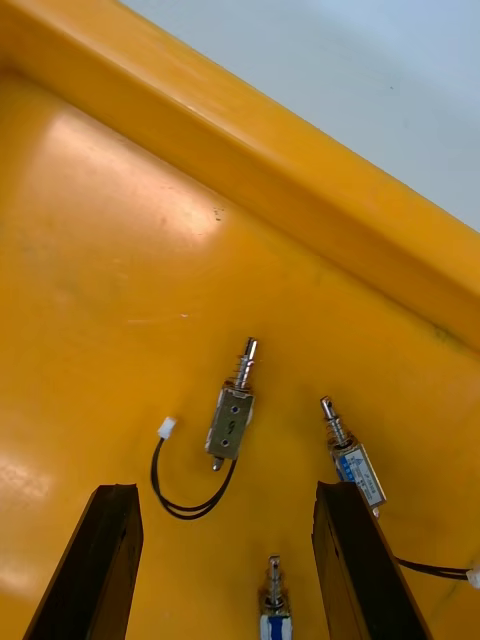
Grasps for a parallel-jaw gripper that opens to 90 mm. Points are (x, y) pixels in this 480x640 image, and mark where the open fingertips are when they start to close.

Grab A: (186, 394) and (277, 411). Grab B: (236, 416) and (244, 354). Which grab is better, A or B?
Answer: A

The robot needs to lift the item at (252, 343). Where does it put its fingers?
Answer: [[197, 380], [276, 406]]

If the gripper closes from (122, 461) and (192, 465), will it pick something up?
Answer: Yes

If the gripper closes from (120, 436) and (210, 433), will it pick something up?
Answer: No

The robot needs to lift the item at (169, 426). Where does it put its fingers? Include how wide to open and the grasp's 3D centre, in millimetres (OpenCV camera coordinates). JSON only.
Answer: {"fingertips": [[128, 458], [187, 464]], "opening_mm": 27, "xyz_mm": [-33, 70, 181]}

